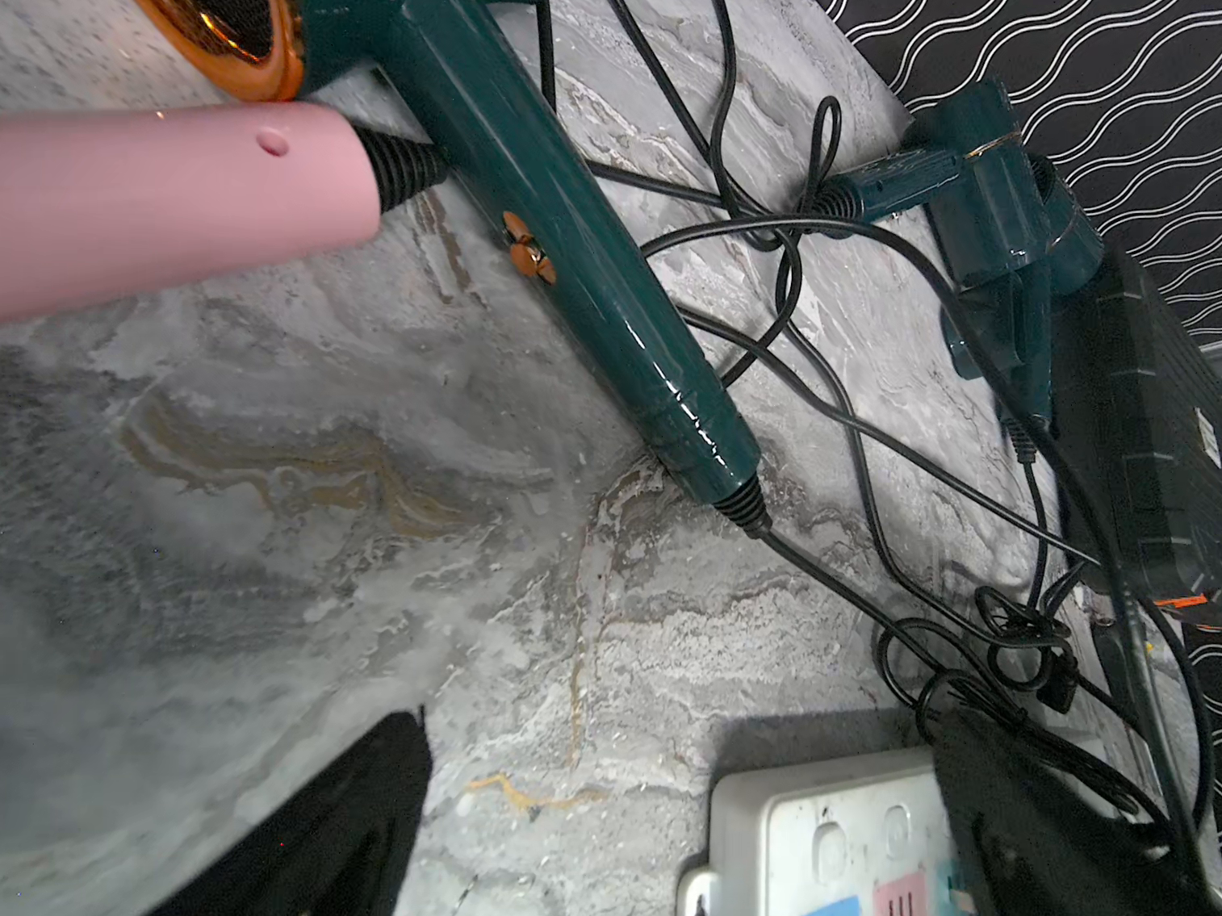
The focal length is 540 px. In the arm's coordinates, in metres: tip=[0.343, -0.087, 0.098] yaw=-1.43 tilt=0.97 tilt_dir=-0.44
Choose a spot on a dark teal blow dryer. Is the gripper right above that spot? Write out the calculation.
Dark teal blow dryer: at (274, 37)
Spot straight below the gripper: (503, 691)
Error right in the picture: about -0.082 m
Error up in the picture: about 0.137 m
Picture right, in the arm's axes = (cos(yaw), sin(yaw)) = (cos(-1.43), sin(-1.43)) = (0.140, -0.990)
Picture up, in the arm's axes = (-sin(yaw), cos(yaw)) = (0.990, 0.140)
Move = error right * picture right + error up * picture up = -0.082 * (0.140, -0.990) + 0.137 * (0.990, 0.140) = (0.124, 0.100) m
Target = tip + move = (0.343, -0.087) + (0.124, 0.100) = (0.467, 0.013) m
Length of the move = sqrt(0.124^2 + 0.100^2) = 0.159 m
Lined up (within 0.02 m)? 0.159 >= 0.02, so no
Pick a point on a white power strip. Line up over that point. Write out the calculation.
White power strip: at (834, 868)
Spot straight below the gripper: (503, 691)
Error right in the picture: about 0.107 m
Error up in the picture: about -0.058 m
Picture right, in the arm's axes = (cos(yaw), sin(yaw)) = (cos(-1.43), sin(-1.43)) = (0.140, -0.990)
Picture up, in the arm's axes = (-sin(yaw), cos(yaw)) = (0.990, 0.140)
Move = error right * picture right + error up * picture up = 0.107 * (0.140, -0.990) + (-0.058) * (0.990, 0.140) = (-0.042, -0.114) m
Target = tip + move = (0.343, -0.087) + (-0.042, -0.114) = (0.301, -0.201) m
Length of the move = sqrt((-0.042)^2 + (-0.114)^2) = 0.121 m
Already lined up (within 0.02 m)? 0.121 >= 0.02, so no
